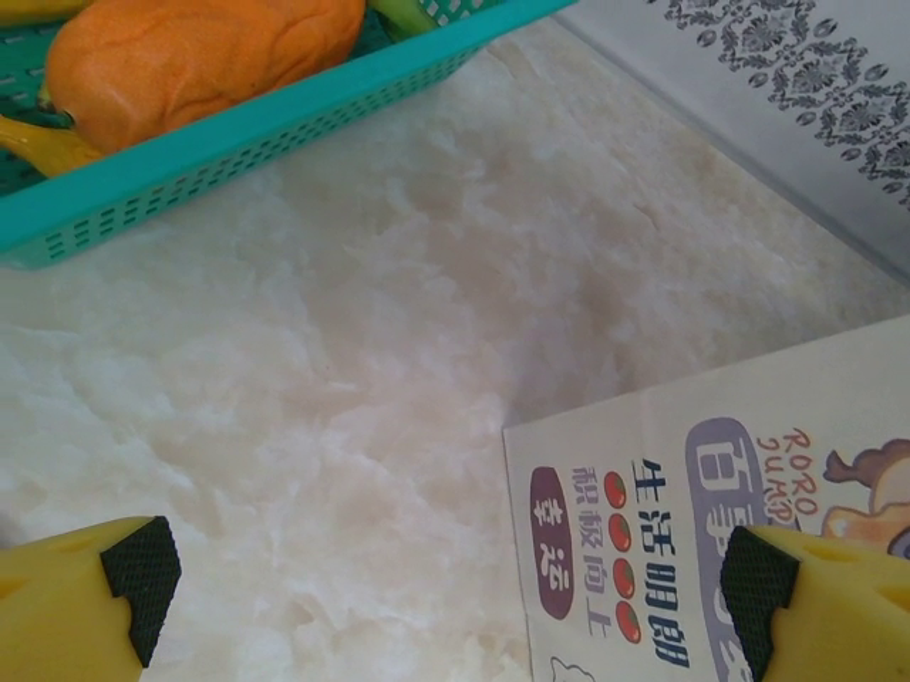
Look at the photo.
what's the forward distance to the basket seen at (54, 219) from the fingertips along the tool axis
around 85mm
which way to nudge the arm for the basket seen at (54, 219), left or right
left
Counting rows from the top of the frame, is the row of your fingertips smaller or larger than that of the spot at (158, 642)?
smaller
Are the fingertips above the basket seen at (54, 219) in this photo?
no
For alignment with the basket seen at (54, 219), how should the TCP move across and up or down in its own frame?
left: 111mm; up: 36mm
